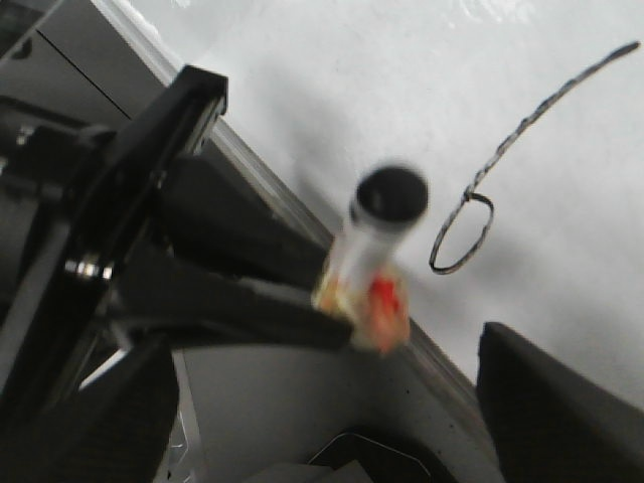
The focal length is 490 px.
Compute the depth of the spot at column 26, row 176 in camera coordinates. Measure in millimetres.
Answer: The camera is 133mm from the spot at column 26, row 176.
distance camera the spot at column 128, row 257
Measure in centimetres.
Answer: Depth: 14.8cm.
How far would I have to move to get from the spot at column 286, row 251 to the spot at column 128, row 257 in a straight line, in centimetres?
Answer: 4.9cm
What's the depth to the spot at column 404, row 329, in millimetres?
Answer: Estimated at 154mm.
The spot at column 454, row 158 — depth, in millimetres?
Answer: That's 199mm.
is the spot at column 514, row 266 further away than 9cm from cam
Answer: yep
